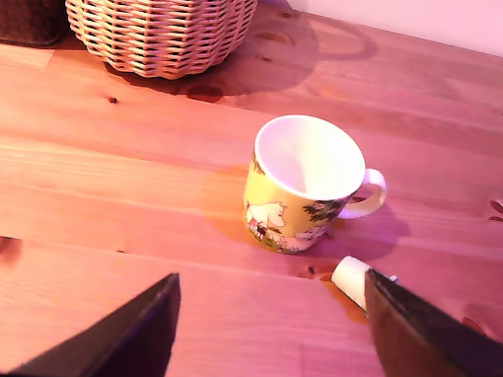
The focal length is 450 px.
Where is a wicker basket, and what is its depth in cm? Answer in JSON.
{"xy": [158, 19], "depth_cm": 38.3}
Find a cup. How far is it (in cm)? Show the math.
Pixel: (307, 167)
Opposite edges: (245, 209), (357, 146)
Size in the image = sqrt((357 - 245)**2 + (209 - 146)**2) = 129 px
Physical size ~ 9.7 cm
Distance = focal length * physical size / size in the image = 450 * 9.7 / 129 = 33.8 cm
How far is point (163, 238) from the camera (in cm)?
34.3
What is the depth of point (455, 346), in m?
0.086
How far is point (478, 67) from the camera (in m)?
0.616
